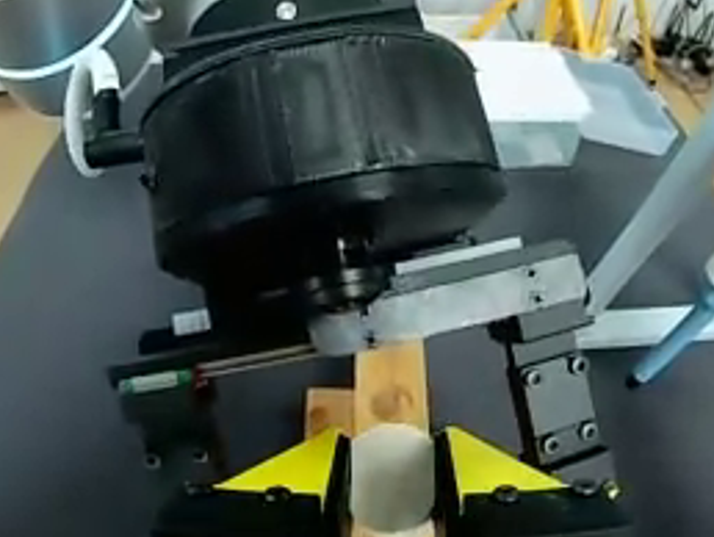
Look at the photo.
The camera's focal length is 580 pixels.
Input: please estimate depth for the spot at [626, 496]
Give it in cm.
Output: 31.7 centimetres.
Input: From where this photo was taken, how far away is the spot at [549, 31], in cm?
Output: 170.1 centimetres.
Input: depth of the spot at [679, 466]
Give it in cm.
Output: 32.6 centimetres.
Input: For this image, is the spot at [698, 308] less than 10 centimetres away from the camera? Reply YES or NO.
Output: NO.
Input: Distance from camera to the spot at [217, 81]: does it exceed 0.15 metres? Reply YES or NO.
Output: NO.
